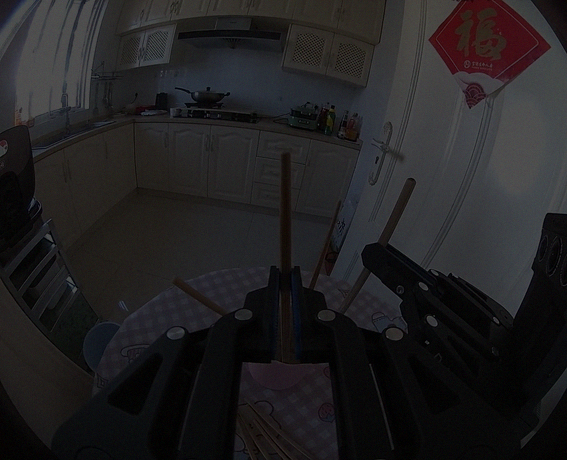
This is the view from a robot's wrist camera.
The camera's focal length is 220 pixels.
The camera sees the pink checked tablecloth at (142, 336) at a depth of 0.238m.
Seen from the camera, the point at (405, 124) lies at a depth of 0.590m.
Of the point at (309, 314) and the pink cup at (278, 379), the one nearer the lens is the point at (309, 314).
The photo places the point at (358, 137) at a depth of 1.709m.
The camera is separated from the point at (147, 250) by 1.280m.
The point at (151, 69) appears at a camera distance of 1.660m.
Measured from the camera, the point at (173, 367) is 0.047m away.
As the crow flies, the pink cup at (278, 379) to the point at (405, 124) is 0.743m.
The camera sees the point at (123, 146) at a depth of 1.437m.
